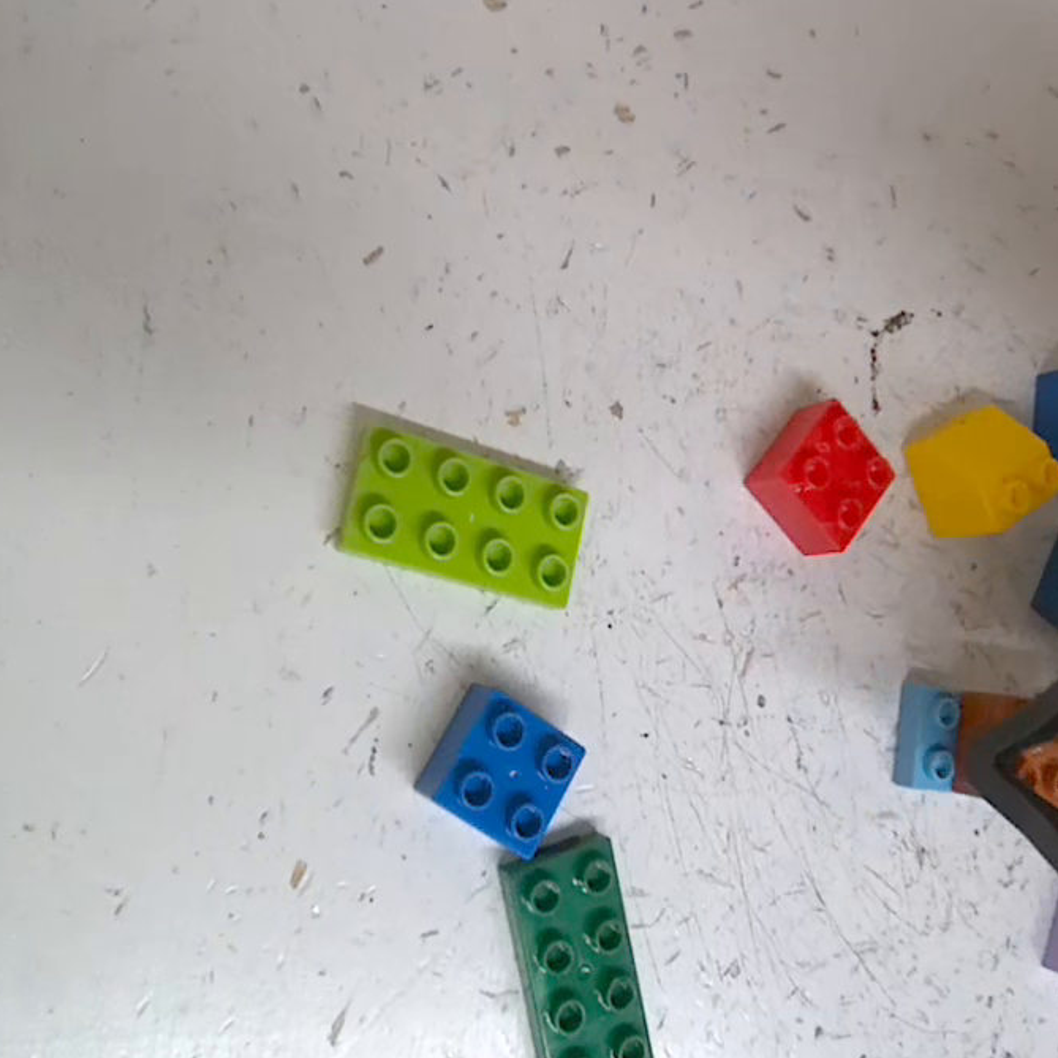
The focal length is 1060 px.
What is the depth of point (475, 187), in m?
0.290
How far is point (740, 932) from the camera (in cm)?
32.4
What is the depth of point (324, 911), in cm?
27.3
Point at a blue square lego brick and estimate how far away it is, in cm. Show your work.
Position in the image: (506, 764)
Endpoints: (444, 734), (559, 804)
Size in pixels = √((559 - 444)² + (804 - 734)²) = 135 px
Physical size ≈ 3.5 cm
Depth = focal length × physical size / size in pixels = 1060 × 3.5 / 135 = 27.5 cm
